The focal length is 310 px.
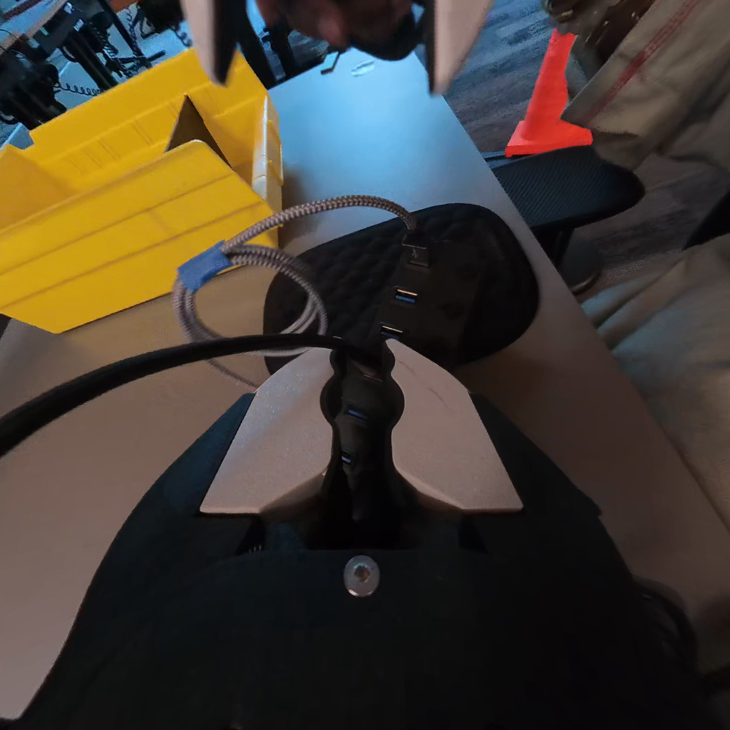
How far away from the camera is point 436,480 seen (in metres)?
0.068

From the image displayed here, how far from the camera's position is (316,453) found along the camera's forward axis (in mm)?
75

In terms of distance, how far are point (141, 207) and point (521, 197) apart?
12.44 inches

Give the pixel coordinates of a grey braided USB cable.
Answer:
(245, 256)

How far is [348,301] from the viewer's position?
0.681 feet

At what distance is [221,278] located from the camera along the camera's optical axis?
0.959ft

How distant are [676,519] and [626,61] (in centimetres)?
24.7

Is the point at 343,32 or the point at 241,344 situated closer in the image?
the point at 241,344

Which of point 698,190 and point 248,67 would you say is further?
point 698,190

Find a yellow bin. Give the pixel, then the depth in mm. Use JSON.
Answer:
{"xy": [118, 205], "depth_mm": 216}

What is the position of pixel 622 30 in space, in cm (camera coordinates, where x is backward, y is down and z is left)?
(-17.7, -19.3, -14.9)

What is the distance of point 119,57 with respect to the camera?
339.4 cm

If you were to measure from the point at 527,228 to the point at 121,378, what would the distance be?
9.58 inches

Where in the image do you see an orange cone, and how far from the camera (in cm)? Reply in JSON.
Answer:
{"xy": [549, 107], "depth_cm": 105.7}

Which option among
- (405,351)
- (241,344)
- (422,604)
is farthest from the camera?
(405,351)

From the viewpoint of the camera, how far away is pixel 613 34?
0.588 ft

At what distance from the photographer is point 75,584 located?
19.4 centimetres

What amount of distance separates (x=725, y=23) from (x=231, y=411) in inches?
12.28

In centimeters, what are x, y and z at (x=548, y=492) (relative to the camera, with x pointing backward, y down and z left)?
(-6.6, 2.7, -3.9)

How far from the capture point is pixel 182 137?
11.39 inches

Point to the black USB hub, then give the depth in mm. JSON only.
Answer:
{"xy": [400, 297], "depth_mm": 159}

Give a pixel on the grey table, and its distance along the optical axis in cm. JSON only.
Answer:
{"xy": [375, 138], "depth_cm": 32.1}
